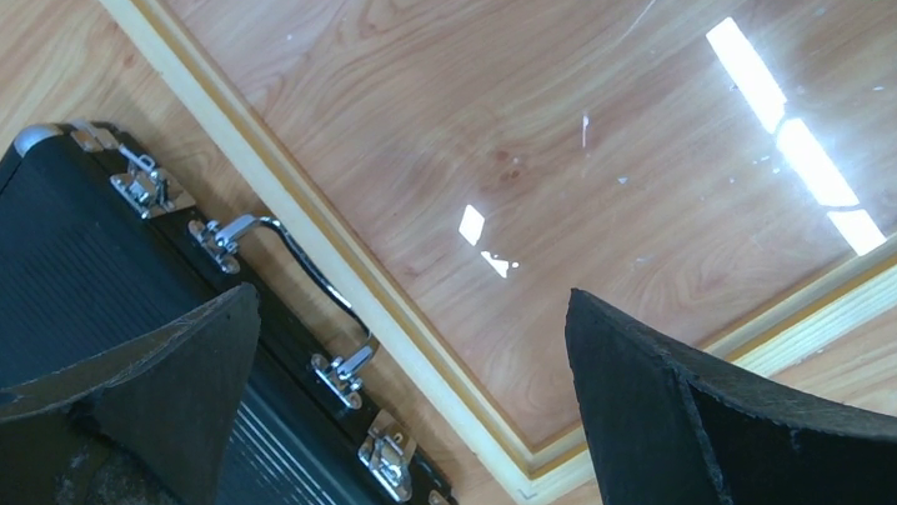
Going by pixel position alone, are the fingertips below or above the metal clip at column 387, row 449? above
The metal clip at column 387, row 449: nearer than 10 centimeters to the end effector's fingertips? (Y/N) N
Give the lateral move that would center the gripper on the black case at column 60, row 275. left: 17.5 centimeters
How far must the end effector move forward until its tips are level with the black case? 7.1 centimeters
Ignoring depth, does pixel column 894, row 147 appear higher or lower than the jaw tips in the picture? higher
